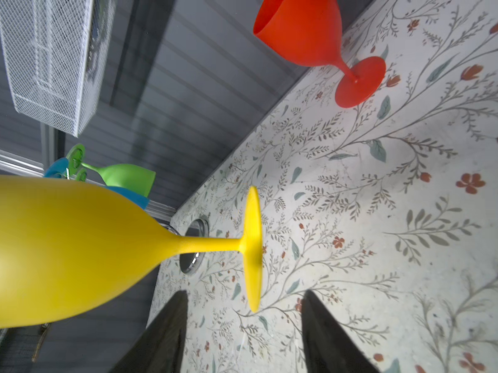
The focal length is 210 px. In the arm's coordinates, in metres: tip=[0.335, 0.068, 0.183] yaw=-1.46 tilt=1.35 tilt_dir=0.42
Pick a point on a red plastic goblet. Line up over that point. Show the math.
Red plastic goblet: pixel (298, 27)
Where the gripper would land: (409, 333)
Offset right in the picture ≈ 0.067 m (as if seen from straight overhead; perspective puts the point's pixel left of the landing spot)
Offset up in the picture ≈ 0.237 m
Picture right, in the arm's axes = (cos(yaw), sin(yaw)) = (cos(-1.46), sin(-1.46)) = (0.111, -0.994)
Picture up, in the arm's axes = (-sin(yaw), cos(yaw)) = (0.994, 0.111)
Move = offset right × picture right + offset up × picture up = 0.067 × (0.111, -0.994) + 0.237 × (0.994, 0.111) = (0.243, -0.040) m
Target = tip + move = (0.335, 0.068) + (0.243, -0.040) = (0.578, 0.028) m
Distance to move = √(0.243² + (-0.040)²) = 0.246 m
Lined up already (within 0.02 m)? 0.246 ≥ 0.02, so no
